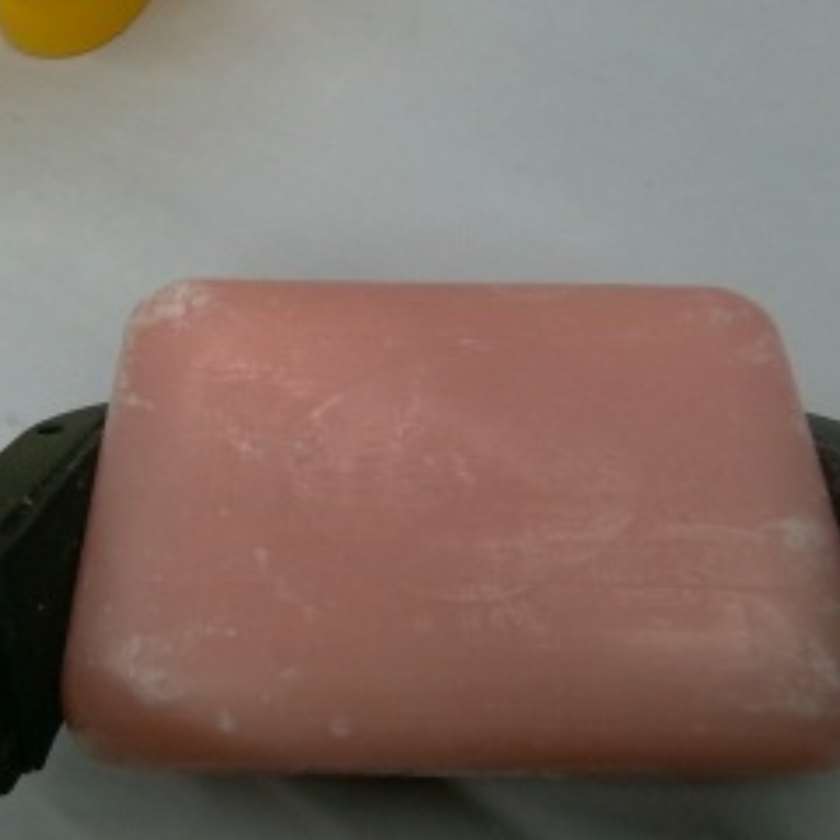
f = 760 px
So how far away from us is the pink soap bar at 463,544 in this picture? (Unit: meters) 0.070m
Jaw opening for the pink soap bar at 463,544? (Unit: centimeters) 4.9cm
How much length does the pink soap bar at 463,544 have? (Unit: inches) 2.8in
